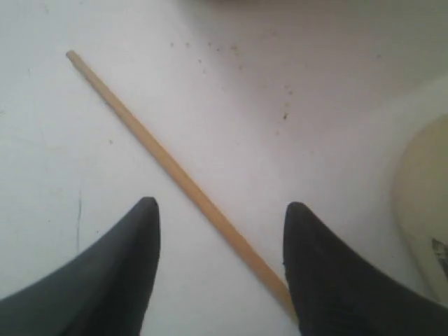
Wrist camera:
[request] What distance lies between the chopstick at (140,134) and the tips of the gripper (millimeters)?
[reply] It measures 100 millimeters.
